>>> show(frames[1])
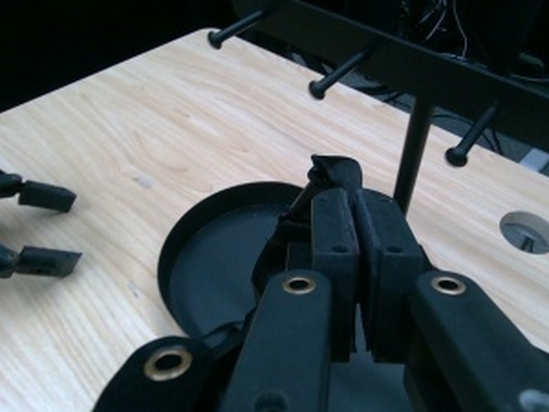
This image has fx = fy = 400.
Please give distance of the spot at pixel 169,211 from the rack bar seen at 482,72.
0.298 m
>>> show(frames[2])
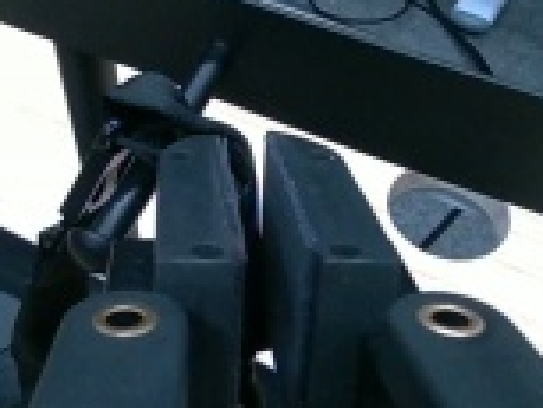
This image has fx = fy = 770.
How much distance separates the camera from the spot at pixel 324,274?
0.076 m
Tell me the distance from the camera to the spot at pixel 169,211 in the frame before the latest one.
0.384 m
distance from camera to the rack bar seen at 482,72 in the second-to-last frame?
0.157 m
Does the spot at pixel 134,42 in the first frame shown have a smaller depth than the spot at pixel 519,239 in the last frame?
no
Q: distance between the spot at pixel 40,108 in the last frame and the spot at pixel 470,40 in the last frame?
1.117 m
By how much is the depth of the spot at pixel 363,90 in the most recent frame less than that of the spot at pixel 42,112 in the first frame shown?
0.390 m
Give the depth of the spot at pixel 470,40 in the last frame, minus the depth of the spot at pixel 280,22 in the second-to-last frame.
1.137 m
